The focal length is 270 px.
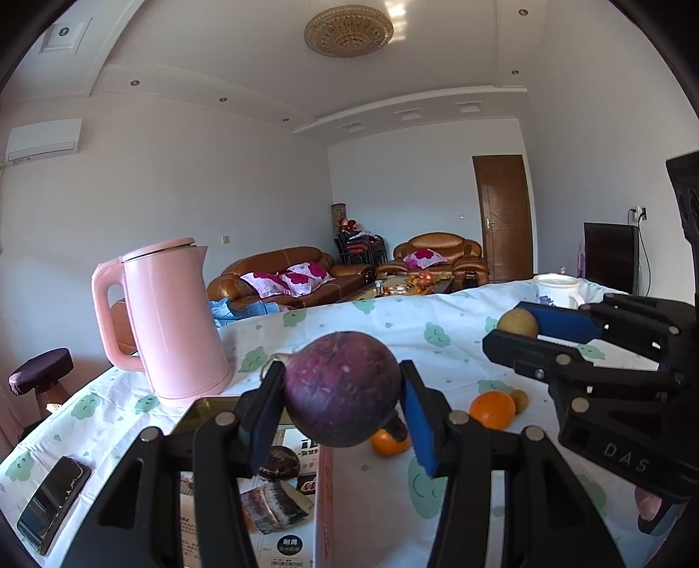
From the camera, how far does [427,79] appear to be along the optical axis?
2.411 metres

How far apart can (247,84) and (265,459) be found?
3392 mm

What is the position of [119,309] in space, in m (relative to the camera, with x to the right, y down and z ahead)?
(-1.280, 0.058, 1.139)

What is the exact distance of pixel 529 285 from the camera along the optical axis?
487mm

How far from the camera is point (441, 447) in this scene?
0.067 meters

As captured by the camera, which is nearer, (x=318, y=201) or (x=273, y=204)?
(x=273, y=204)

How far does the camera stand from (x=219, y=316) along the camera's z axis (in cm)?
133.3

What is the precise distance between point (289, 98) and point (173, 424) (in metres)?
3.716

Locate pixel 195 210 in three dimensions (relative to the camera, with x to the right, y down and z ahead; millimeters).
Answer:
(-1541, -924, 2393)

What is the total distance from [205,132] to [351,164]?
2.810 m

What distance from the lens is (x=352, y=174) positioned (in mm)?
4511

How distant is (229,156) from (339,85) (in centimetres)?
164.1

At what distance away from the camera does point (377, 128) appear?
3891mm

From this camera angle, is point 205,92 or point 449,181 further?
point 449,181

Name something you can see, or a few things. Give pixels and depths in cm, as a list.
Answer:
- purple fruit (342, 389): 8.9 cm
- pink kettle (173, 321): 30.7 cm

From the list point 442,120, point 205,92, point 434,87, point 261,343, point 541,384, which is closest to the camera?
point 541,384

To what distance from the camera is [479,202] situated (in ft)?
12.100

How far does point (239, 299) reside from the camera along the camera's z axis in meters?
2.374
